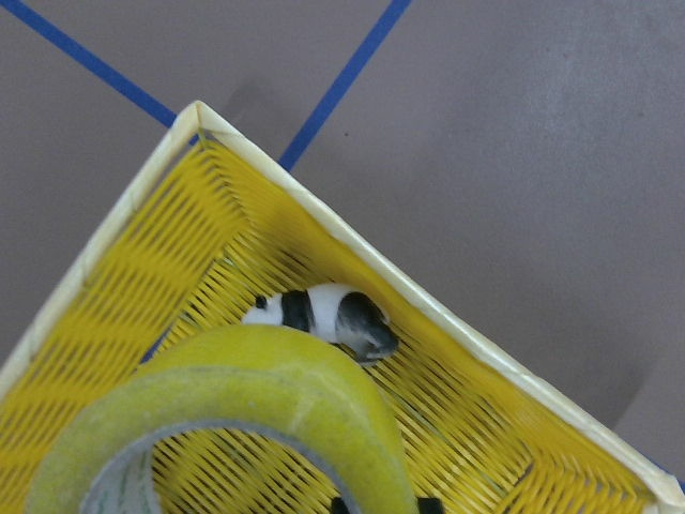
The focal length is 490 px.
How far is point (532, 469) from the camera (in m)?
0.273
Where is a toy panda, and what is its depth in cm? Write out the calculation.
Pixel: (336, 313)
Opposite edges: (273, 296), (397, 340)
Size in the image = sqrt((397 - 273)^2 + (340 - 296)^2) = 132 px
True size ≈ 7.3 cm
Distance = focal length * true size / size in the image = 490 * 7.3 / 132 = 27.1 cm
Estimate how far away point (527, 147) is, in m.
0.297
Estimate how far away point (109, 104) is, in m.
0.319
